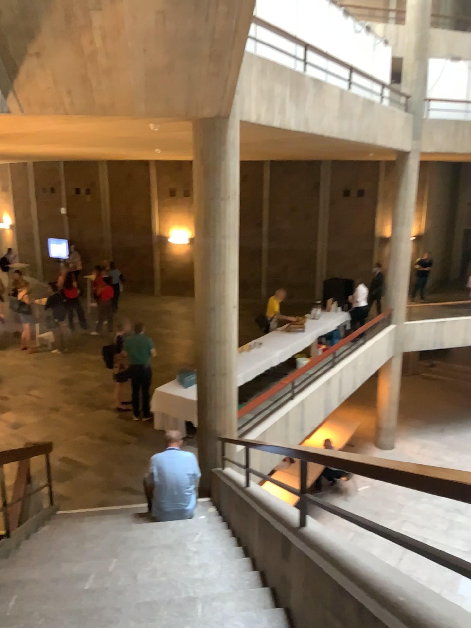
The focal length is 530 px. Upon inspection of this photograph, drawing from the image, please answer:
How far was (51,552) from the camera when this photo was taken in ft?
13.7

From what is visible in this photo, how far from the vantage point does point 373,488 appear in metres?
2.36

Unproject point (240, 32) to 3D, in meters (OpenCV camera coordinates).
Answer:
(0.05, -2.35, 4.50)

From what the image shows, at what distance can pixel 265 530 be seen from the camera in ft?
10.8

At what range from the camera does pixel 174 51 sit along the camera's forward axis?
4531 mm

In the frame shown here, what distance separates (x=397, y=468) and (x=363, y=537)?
37.1 inches

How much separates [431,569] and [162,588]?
6.47ft

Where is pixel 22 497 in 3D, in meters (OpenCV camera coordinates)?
(-1.94, 1.74, 4.80)

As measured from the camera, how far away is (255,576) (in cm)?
336

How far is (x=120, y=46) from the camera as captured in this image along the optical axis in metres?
4.47

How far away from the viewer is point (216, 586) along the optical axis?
319 centimetres

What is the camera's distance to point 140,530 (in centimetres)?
475

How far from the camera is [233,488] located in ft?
14.7

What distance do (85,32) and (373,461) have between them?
13.6 ft

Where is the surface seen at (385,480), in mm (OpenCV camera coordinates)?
(459, 529, 1603)
